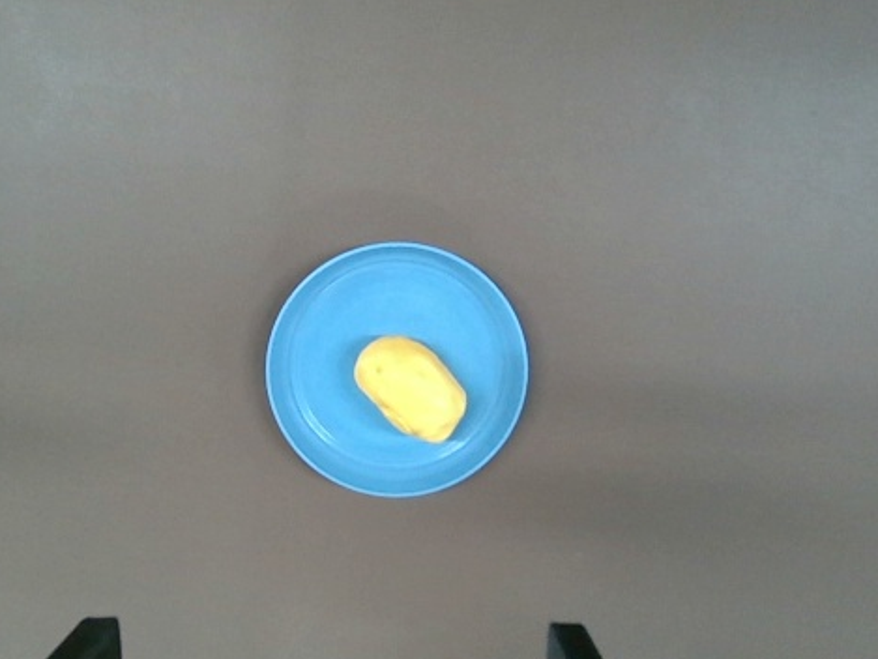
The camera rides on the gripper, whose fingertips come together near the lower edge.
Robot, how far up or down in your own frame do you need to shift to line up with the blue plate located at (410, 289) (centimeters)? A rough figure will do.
Go 8cm up.
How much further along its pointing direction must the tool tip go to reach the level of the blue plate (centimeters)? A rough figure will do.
Close to 40cm.
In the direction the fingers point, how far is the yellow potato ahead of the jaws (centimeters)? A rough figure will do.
Estimated 36cm.
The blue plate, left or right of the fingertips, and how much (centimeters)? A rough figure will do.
Roughly 3cm to the right for the blue plate.
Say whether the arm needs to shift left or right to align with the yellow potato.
Right for the yellow potato.
